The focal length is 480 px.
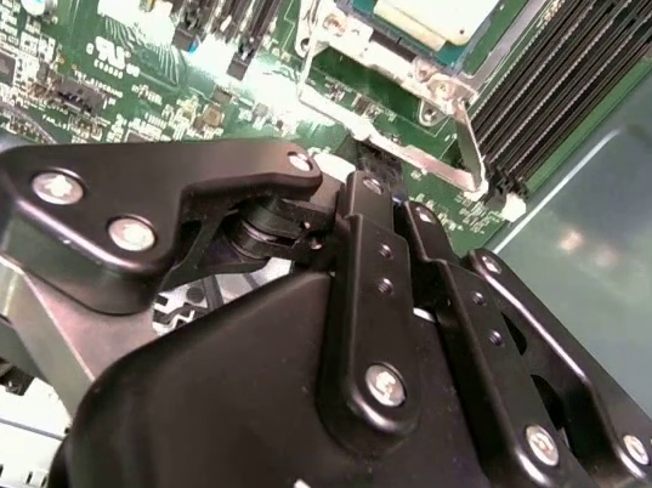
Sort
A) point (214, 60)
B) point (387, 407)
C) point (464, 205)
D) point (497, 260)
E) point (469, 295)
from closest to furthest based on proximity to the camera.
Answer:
1. point (387, 407)
2. point (469, 295)
3. point (497, 260)
4. point (214, 60)
5. point (464, 205)

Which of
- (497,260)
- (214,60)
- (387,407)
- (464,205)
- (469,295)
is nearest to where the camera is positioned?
(387,407)

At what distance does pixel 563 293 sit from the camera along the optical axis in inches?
7.17

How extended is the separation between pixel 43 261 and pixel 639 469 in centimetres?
10.5

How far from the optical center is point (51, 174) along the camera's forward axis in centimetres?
7.4

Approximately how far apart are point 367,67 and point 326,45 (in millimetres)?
18

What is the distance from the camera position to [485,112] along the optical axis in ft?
0.629

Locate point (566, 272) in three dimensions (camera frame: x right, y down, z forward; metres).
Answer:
(0.093, 0.011, 0.185)

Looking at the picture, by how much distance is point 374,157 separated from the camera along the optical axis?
155 millimetres

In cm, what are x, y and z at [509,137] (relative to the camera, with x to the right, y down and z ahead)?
(7.6, -4.4, 19.8)

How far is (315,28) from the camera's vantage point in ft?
0.570

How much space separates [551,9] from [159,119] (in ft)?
0.519

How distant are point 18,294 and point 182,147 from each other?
4.1cm

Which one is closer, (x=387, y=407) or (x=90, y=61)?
(x=387, y=407)

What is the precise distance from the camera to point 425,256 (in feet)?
0.371

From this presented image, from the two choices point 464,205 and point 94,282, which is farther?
point 464,205

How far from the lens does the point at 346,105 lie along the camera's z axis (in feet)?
0.642

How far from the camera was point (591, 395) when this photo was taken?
0.319 ft

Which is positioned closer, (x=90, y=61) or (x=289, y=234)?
(x=289, y=234)

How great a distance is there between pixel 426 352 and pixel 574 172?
151mm

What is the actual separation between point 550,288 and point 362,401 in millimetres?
152

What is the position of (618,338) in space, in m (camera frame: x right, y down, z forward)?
(0.094, 0.030, 0.153)

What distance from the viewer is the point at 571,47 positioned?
177 millimetres
